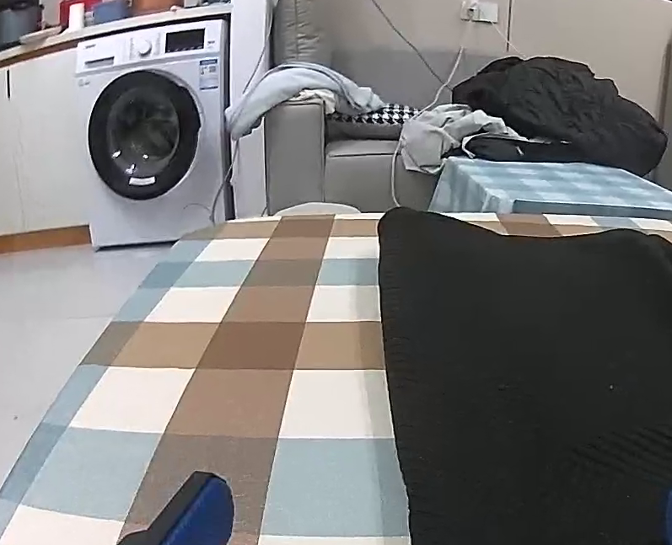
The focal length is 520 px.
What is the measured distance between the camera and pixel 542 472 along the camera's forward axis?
20.3 centimetres

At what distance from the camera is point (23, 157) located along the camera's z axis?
2.058 m

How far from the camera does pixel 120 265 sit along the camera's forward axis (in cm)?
196.4

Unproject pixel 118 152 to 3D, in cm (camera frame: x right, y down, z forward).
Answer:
(-91.3, -50.5, 198.1)

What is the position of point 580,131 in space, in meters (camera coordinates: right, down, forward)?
(0.850, -0.528, 1.668)

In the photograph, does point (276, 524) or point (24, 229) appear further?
point (24, 229)

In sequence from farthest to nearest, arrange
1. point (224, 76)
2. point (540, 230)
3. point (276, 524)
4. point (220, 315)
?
point (224, 76), point (540, 230), point (220, 315), point (276, 524)

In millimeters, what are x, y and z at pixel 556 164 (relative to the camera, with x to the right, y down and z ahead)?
(722, -378, 1602)

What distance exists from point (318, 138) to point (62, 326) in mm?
1057

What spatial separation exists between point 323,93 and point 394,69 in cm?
72.2

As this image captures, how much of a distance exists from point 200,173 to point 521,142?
121.8 centimetres

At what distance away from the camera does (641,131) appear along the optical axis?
1604 mm

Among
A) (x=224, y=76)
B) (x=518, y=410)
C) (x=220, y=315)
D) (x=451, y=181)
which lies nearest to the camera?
(x=518, y=410)

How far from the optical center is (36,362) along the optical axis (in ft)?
4.348

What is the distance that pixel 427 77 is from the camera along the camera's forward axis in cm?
228.7

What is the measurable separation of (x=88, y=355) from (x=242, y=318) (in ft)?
0.379

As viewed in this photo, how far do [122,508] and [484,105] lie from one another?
5.958ft

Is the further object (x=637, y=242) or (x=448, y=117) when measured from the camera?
(x=448, y=117)

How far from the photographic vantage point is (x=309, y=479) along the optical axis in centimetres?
22.1

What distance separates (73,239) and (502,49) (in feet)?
7.383

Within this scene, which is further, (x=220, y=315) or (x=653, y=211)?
(x=653, y=211)

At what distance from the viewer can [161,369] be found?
31.1 centimetres

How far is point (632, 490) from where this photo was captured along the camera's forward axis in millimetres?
184
